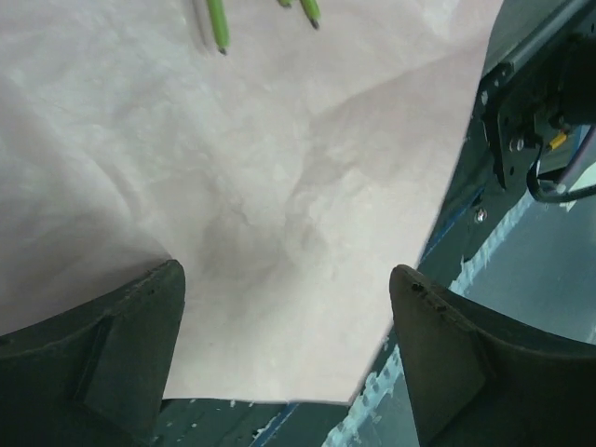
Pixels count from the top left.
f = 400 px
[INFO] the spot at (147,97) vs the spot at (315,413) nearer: the spot at (147,97)
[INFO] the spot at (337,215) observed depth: 193 millimeters
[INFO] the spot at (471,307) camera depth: 99 millimeters
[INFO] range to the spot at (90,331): 82 millimeters
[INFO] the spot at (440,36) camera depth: 201 millimeters
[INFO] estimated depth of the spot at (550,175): 356 millimeters
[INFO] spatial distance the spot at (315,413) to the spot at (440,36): 208 millimeters
